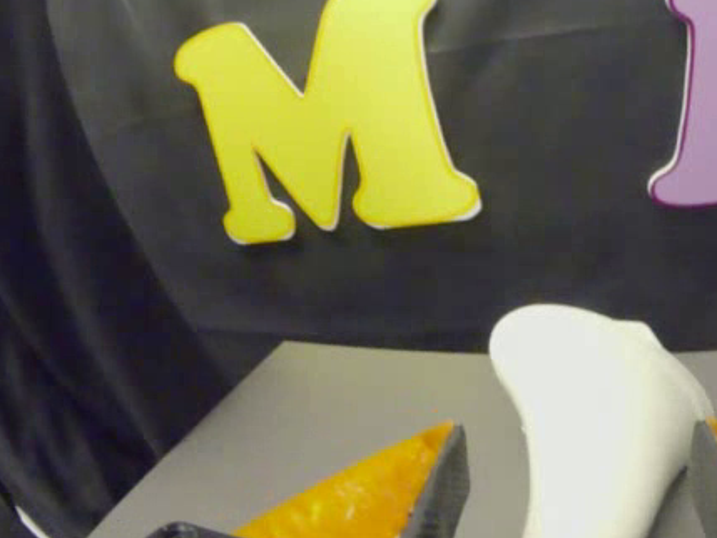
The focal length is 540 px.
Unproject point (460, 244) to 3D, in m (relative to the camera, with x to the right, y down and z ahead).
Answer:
(0.124, -0.034, 0.645)

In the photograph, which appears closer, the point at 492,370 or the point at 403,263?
the point at 492,370

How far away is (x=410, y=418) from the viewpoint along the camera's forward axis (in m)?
0.306

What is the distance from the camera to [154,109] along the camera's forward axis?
2.350ft

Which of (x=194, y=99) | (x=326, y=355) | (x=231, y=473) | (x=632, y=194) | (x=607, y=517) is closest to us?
(x=607, y=517)

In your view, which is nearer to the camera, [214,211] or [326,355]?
[326,355]

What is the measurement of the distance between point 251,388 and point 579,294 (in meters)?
0.437

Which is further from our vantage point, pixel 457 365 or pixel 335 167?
pixel 335 167

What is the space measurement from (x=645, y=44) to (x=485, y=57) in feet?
0.566

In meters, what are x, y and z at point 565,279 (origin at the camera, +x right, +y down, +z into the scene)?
(0.251, 0.017, 0.624)

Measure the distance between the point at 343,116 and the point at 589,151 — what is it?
28.7cm

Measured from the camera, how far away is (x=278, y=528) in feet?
0.338

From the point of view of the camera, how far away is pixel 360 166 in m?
0.633

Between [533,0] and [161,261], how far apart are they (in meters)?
0.708

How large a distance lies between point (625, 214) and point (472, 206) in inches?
7.10

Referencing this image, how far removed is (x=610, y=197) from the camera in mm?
552

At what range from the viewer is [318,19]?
0.561 m

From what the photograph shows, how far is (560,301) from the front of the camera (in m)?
0.641

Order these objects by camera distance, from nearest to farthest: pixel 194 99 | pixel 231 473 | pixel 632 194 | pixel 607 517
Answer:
pixel 607 517 → pixel 231 473 → pixel 632 194 → pixel 194 99

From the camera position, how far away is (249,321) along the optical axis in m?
0.850

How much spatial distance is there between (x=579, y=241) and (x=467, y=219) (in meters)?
0.137

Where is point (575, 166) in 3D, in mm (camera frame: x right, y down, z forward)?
(236, -131, 548)

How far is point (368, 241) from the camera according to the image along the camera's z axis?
0.687m
